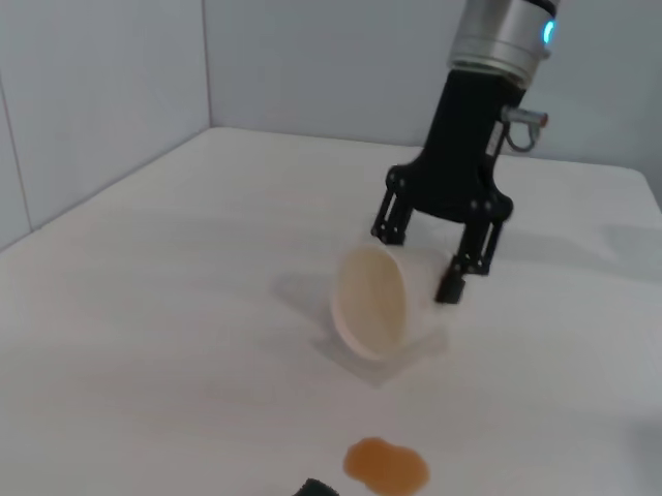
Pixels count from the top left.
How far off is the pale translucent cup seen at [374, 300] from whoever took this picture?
around 43.0 cm

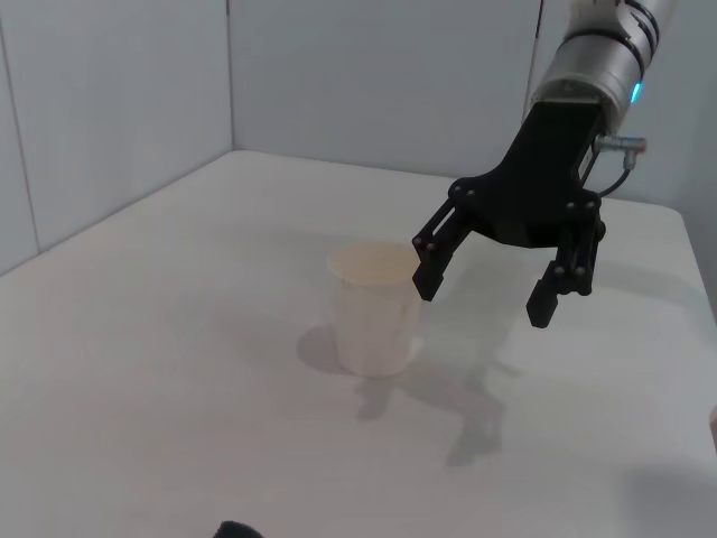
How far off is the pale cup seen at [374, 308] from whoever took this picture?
around 45.2 cm

